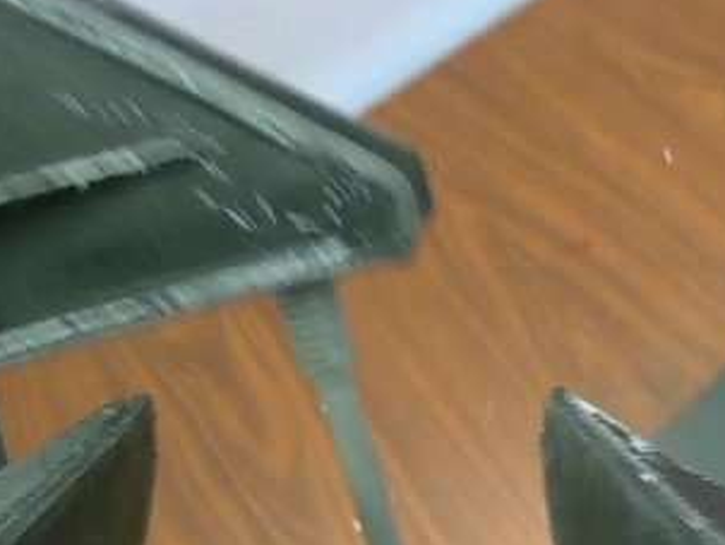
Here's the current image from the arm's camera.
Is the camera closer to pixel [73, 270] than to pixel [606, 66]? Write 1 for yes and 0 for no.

1

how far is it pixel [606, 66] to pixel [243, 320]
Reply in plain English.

My estimate is 32.4 cm.

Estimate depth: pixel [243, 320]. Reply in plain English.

The depth is 67.8 cm.

